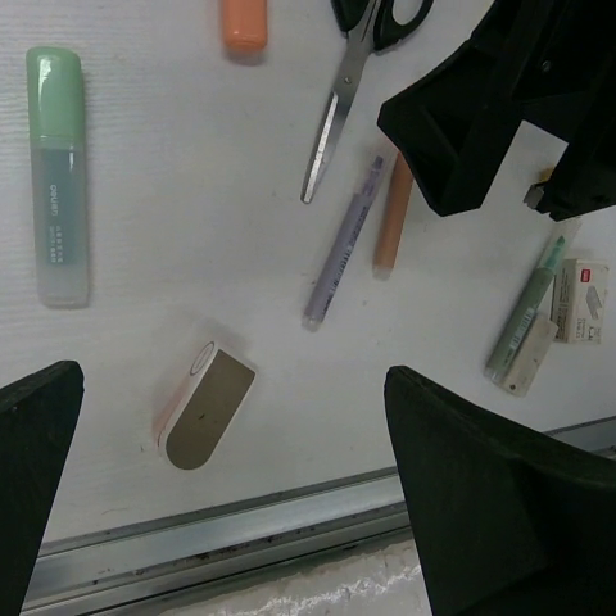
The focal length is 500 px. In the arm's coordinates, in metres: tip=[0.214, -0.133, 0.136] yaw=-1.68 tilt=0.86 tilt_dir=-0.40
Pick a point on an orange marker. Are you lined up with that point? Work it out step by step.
Orange marker: pixel (247, 32)
Spot straight below the gripper: (165, 332)
Error right in the image ~ 0.038 m
Error up in the image ~ 0.150 m
Image right, in the arm's axes = (cos(yaw), sin(yaw)) = (cos(-1.68), sin(-1.68)) = (-0.109, -0.994)
Image up, in the arm's axes = (-sin(yaw), cos(yaw)) = (0.994, -0.109)
Move = error right * image right + error up * image up = 0.038 * (-0.109, -0.994) + 0.150 * (0.994, -0.109) = (0.145, -0.054) m
Target = tip + move = (0.214, -0.133) + (0.145, -0.054) = (0.359, -0.187) m
Distance to move = sqrt(0.145**2 + (-0.054)**2) = 0.155 m
Lined up (within 0.02 m)? 0.155 >= 0.02, so no
